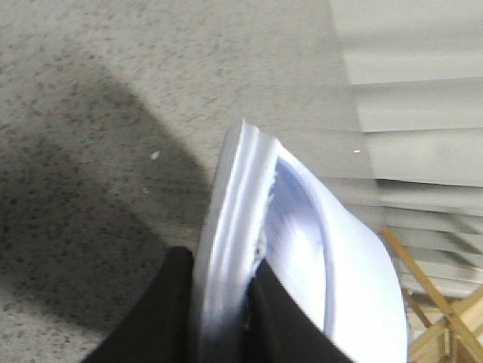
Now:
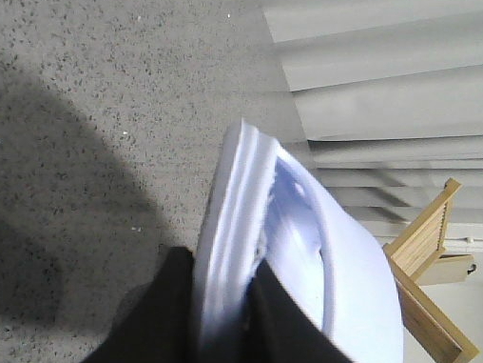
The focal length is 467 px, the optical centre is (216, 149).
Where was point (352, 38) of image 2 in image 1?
[437, 84]
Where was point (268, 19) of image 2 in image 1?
[346, 61]
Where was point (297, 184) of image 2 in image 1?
moved
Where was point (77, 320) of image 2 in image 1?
out of view
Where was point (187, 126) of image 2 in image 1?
hidden
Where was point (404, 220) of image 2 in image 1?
[475, 266]
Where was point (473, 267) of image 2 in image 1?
out of view
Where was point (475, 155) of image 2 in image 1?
out of view
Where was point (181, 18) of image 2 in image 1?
[256, 83]
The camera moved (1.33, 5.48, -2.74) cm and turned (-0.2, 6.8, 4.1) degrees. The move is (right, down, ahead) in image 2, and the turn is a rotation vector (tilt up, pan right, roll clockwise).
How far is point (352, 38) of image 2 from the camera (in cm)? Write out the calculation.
Same point in image 1: (437, 84)
Lens distortion: small
Corrected for the turn = (437, 84) rotated by (0.2, -6.8, -4.1) degrees = (368, 72)
Disparity in y = 72 − 38 = 34 px
Pixels from centre = 72 − 149 = -77 px
Depth = (focal length × move down − pixels from centre × move ahead) / disparity = (467 × 5.48 − (-77) × (-2.74)) / 34 = (2559.16 − 210.98) / 34 = 2348.18 / 34 = 69.1 cm
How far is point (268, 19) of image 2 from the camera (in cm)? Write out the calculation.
Same point in image 1: (346, 61)
Lens distortion: small
Corrected for the turn = (346, 61) rotated by (0.2, -6.8, -4.1) degrees = (282, 55)
Disparity in y = 55 − 19 = 36 px
Pixels from centre = 55 − 149 = -94 px
Depth = (focal length × move down − pixels from centre × move ahead) / disparity = (467 × 5.48 − (-94) × (-2.74)) / 36 = (2559.16 − 257.56) / 36 = 2301.6 / 36 = 63.9 cm
